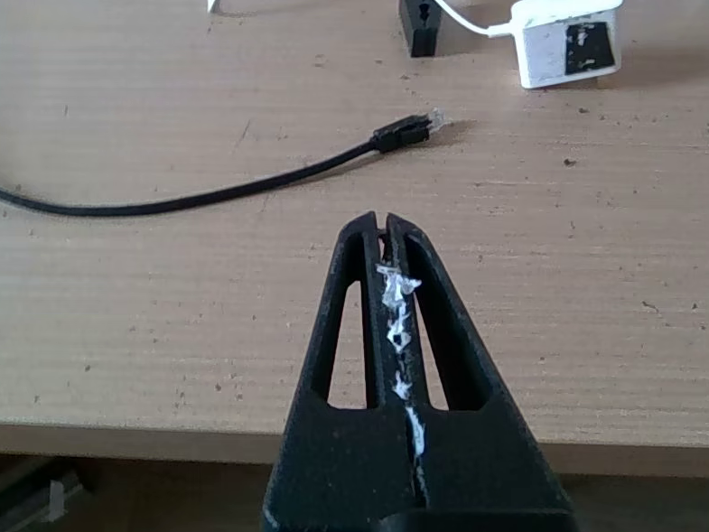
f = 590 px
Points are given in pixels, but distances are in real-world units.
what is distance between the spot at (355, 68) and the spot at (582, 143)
Approximately 15.3 cm.

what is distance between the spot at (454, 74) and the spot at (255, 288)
Approximately 20.5 cm.

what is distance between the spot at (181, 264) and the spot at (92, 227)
Approximately 5.8 cm.

